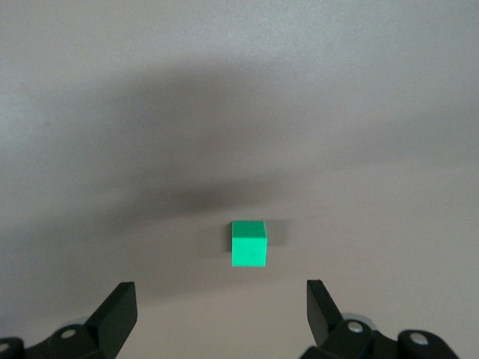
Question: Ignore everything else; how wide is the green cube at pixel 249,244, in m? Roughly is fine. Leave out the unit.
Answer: 0.04

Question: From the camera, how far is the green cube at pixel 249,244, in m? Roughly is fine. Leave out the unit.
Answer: 0.29

